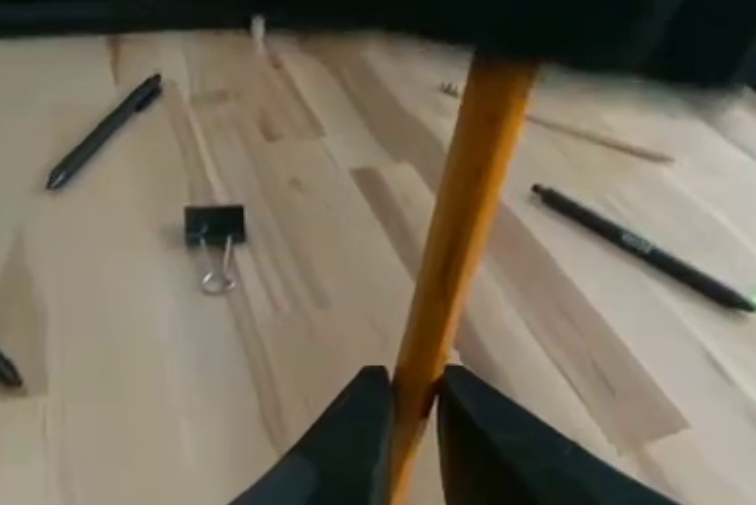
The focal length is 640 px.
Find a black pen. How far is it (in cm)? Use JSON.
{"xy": [560, 203], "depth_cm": 39.8}
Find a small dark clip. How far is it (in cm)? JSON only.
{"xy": [213, 221], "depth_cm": 34.0}
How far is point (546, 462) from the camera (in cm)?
6.9
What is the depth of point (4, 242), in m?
0.33
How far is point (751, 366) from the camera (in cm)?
32.2
